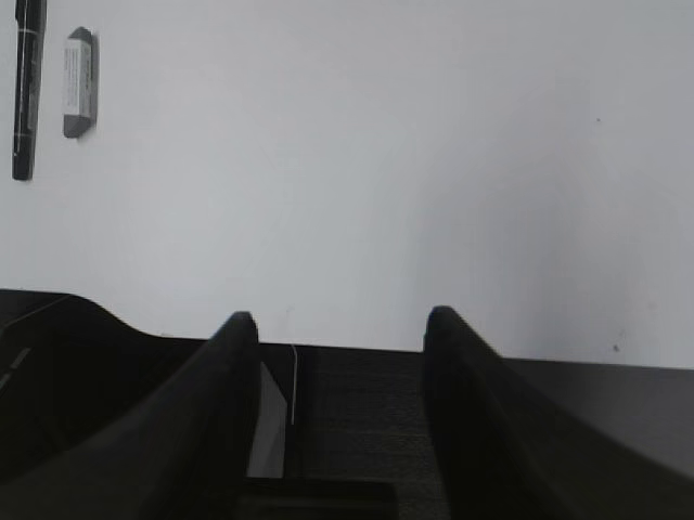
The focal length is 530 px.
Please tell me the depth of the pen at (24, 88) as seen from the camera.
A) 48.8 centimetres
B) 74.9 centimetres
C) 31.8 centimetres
C
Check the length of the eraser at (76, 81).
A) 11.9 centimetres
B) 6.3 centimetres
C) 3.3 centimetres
B
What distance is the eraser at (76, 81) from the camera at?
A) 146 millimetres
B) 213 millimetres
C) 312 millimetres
C
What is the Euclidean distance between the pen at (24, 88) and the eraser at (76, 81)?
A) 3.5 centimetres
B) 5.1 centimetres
A
